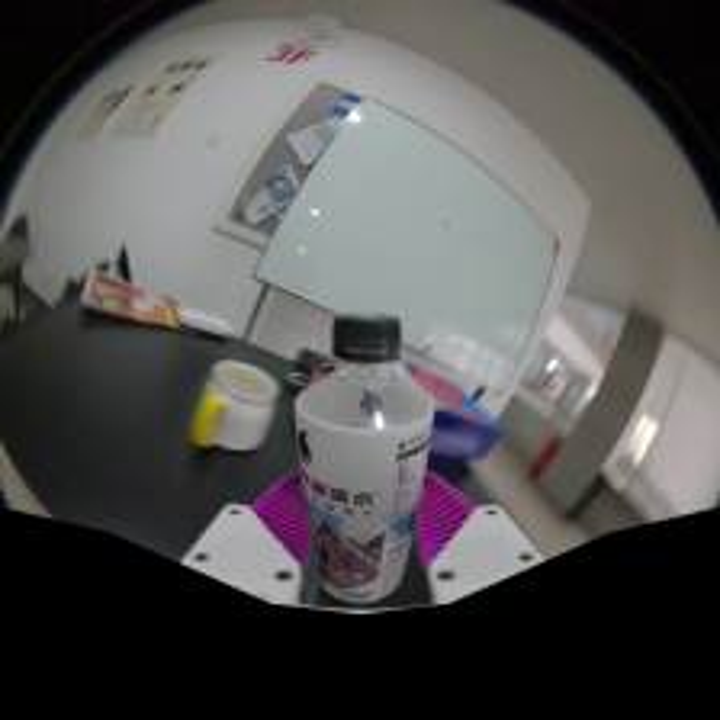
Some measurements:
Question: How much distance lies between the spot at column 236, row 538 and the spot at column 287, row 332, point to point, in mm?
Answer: 1330 mm

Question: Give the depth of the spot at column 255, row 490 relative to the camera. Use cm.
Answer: 27.8 cm

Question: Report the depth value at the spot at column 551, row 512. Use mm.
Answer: 2239 mm

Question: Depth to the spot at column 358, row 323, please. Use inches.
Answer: 3.9 in

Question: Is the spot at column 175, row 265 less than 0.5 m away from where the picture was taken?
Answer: No

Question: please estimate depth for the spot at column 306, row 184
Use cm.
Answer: 81.8 cm

